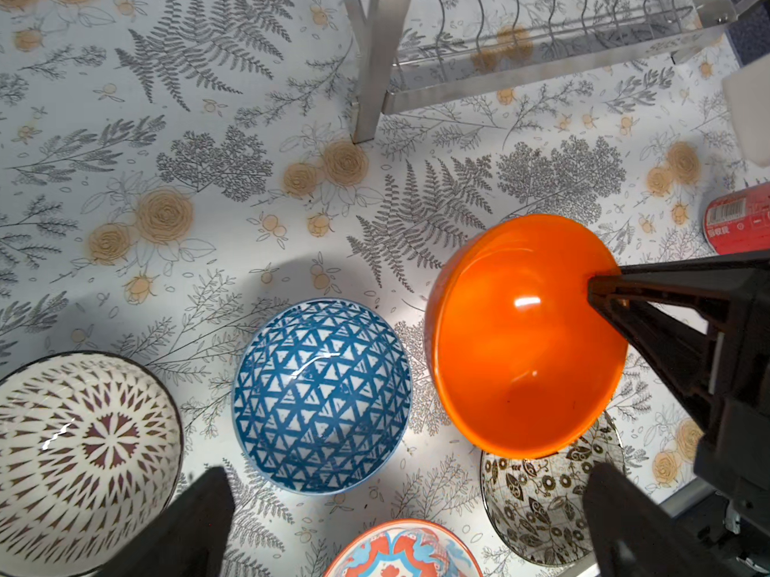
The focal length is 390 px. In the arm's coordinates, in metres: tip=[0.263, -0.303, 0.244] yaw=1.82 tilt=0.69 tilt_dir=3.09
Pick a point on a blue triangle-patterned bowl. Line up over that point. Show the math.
Blue triangle-patterned bowl: at (324, 375)
Spot straight below the gripper: (336, 385)
Offset right in the picture ≈ -0.010 m
Offset up in the picture ≈ 0.007 m
Picture right, in the arm's axes = (cos(yaw), sin(yaw)) = (cos(1.82), sin(1.82)) = (-0.247, 0.969)
Picture up, in the arm's axes = (-sin(yaw), cos(yaw)) = (-0.969, -0.247)
Move = offset right · picture right + offset up · picture up = -0.010 · (-0.247, 0.969) + 0.007 · (-0.969, -0.247) = (-0.004, -0.011) m
Target = tip + move = (0.263, -0.303) + (-0.004, -0.011) = (0.259, -0.314) m
Length of the move = √((-0.004)² + (-0.011)²) = 0.012 m
Lined up to begin with (within 0.02 m)? 0.012 < 0.02, so yes
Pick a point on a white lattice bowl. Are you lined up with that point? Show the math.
White lattice bowl: at (62, 467)
Spot straight below the gripper: (336, 385)
Offset right in the picture ≈ -0.174 m
Offset up in the picture ≈ -0.043 m
Picture right, in the arm's axes = (cos(yaw), sin(yaw)) = (cos(1.82), sin(1.82)) = (-0.247, 0.969)
Picture up, in the arm's axes = (-sin(yaw), cos(yaw)) = (-0.969, -0.247)
Move = offset right · picture right + offset up · picture up = -0.174 · (-0.247, 0.969) + (-0.043) · (-0.969, -0.247) = (0.085, -0.158) m
Target = tip + move = (0.263, -0.303) + (0.085, -0.158) = (0.348, -0.461) m
Length of the move = √(0.085² + (-0.158)²) = 0.179 m
Lined up (within 0.02 m)? 0.179 ≥ 0.02, so no
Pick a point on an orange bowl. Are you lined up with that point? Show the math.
Orange bowl: at (523, 354)
Spot straight below the gripper: (336, 385)
Offset right in the picture ≈ 0.096 m
Offset up in the picture ≈ 0.025 m
Picture right, in the arm's axes = (cos(yaw), sin(yaw)) = (cos(1.82), sin(1.82)) = (-0.247, 0.969)
Picture up, in the arm's axes = (-sin(yaw), cos(yaw)) = (-0.969, -0.247)
Move = offset right · picture right + offset up · picture up = 0.096 · (-0.247, 0.969) + 0.025 · (-0.969, -0.247) = (-0.048, 0.087) m
Target = tip + move = (0.263, -0.303) + (-0.048, 0.087) = (0.215, -0.216) m
Length of the move = √((-0.048)² + 0.087²) = 0.099 m
Lined up (within 0.02 m)? 0.099 ≥ 0.02, so no
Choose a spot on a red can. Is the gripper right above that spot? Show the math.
Red can: at (766, 217)
Spot straight below the gripper: (336, 385)
Offset right in the picture ≈ 0.370 m
Offset up in the picture ≈ 0.134 m
Picture right, in the arm's axes = (cos(yaw), sin(yaw)) = (cos(1.82), sin(1.82)) = (-0.247, 0.969)
Picture up, in the arm's axes = (-sin(yaw), cos(yaw)) = (-0.969, -0.247)
Move = offset right · picture right + offset up · picture up = 0.370 · (-0.247, 0.969) + 0.134 · (-0.969, -0.247) = (-0.221, 0.325) m
Target = tip + move = (0.263, -0.303) + (-0.221, 0.325) = (0.042, 0.022) m
Length of the move = √((-0.221)² + 0.325²) = 0.393 m
Lined up (within 0.02 m)? 0.393 ≥ 0.02, so no
